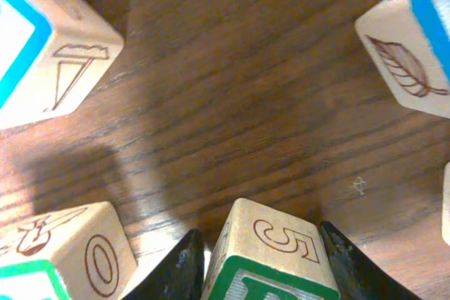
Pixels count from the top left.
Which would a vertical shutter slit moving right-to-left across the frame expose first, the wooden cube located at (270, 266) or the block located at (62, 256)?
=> The wooden cube.
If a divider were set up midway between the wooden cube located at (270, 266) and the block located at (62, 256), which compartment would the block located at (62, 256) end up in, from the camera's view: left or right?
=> Left.
